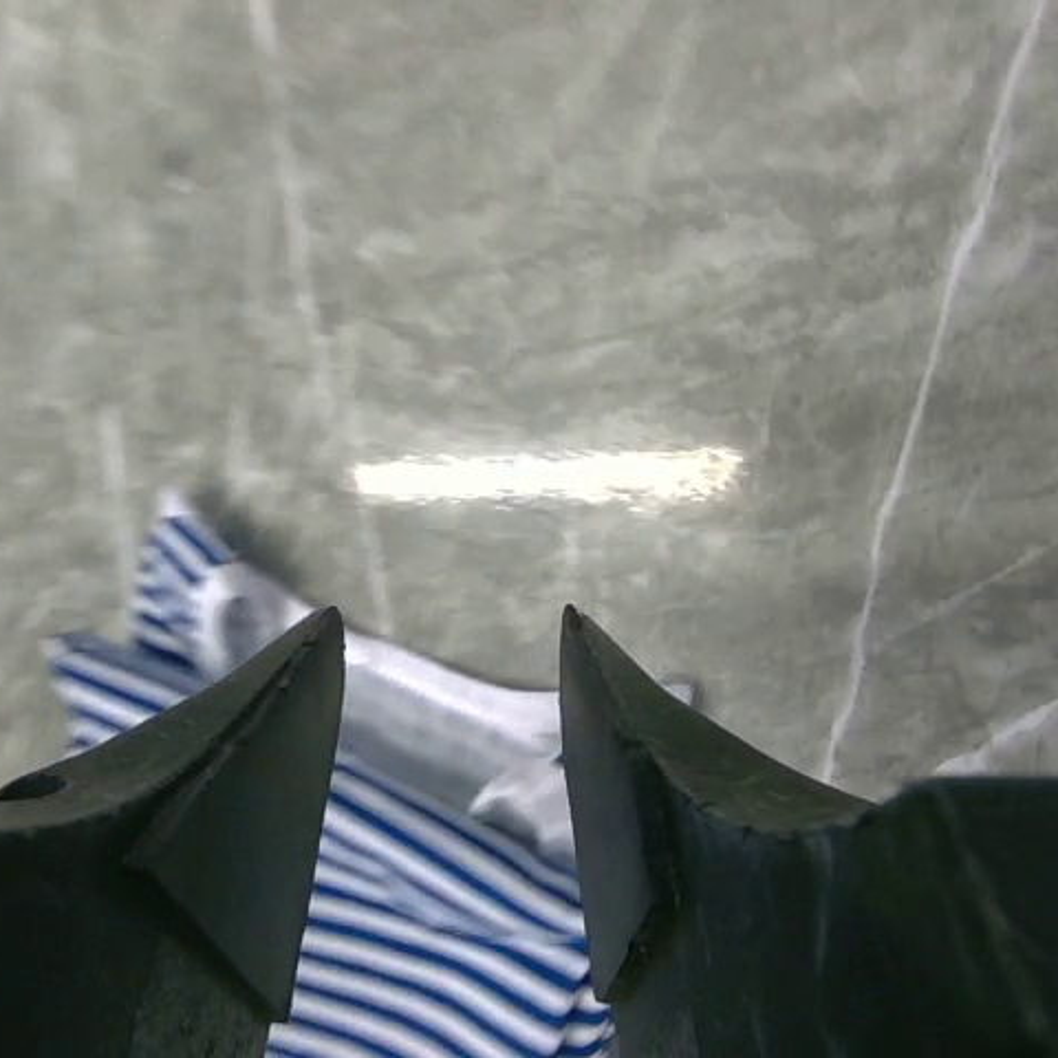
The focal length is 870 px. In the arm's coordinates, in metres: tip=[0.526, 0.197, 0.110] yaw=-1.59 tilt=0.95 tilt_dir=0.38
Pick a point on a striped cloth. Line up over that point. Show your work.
Striped cloth: at (444, 937)
Where the gripper would land: (626, 585)
Offset right in the image ≈ -0.053 m
Offset up in the image ≈ -0.106 m
Image right, in the arm's axes = (cos(yaw), sin(yaw)) = (cos(-1.59), sin(-1.59)) = (-0.019, -1.000)
Image up, in the arm's axes = (-sin(yaw), cos(yaw)) = (1.000, -0.019)
Move = offset right * image right + offset up * image up = -0.053 * (-0.019, -1.000) + (-0.106) * (1.000, -0.019) = (-0.105, 0.055) m
Goal = tip + move = (0.526, 0.197) + (-0.105, 0.055) = (0.421, 0.252) m
Length of the move = sqrt((-0.105)^2 + 0.055^2) = 0.119 m
Already lined up (within 0.02 m)? 0.119 >= 0.02, so no
